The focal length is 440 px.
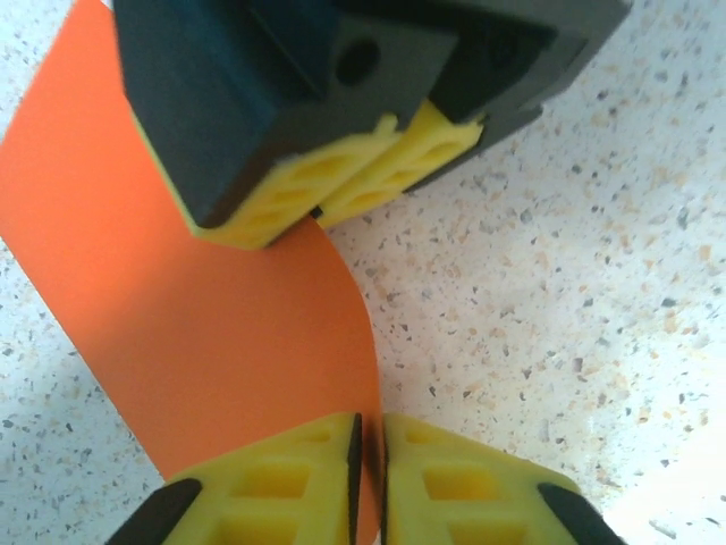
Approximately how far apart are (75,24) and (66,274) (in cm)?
8.9

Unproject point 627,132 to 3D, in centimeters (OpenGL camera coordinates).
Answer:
(6.9, 3.7, -11.5)

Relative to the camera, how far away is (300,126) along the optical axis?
55 millimetres

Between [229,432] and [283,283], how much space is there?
0.048 m

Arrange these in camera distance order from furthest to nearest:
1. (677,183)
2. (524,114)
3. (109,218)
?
(109,218) > (677,183) > (524,114)

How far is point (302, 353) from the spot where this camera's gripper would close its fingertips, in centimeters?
4.5

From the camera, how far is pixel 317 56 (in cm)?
4.9

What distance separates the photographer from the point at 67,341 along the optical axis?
0.160m

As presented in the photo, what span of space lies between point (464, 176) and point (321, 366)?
0.069 metres

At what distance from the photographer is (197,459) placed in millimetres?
138

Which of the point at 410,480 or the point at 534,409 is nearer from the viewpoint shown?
the point at 410,480

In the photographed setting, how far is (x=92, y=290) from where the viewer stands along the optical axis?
0.153m

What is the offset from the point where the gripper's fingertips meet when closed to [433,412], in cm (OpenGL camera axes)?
(1.8, -0.4, -2.7)

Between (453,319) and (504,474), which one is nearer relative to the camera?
(504,474)

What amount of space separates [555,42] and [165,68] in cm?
5.8

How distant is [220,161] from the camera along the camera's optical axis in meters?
0.062

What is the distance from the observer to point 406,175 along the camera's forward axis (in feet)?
0.325

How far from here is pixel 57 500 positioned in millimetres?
152

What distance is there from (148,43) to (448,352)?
0.097 m

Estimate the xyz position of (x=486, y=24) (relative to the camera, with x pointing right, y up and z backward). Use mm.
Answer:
(19, 38, -67)

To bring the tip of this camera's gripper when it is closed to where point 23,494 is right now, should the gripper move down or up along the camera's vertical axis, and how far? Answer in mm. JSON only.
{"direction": "down", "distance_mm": 45}

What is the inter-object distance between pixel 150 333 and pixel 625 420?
140 millimetres

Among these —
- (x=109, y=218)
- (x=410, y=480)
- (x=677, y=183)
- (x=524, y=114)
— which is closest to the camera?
(x=410, y=480)

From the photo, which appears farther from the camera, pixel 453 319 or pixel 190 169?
pixel 453 319

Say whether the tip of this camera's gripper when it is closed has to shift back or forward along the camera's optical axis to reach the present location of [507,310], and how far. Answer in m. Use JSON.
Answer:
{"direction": "forward", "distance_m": 0.025}

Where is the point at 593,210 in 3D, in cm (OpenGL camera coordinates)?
(6.0, 1.6, -11.5)

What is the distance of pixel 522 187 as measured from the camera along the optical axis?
0.396 ft
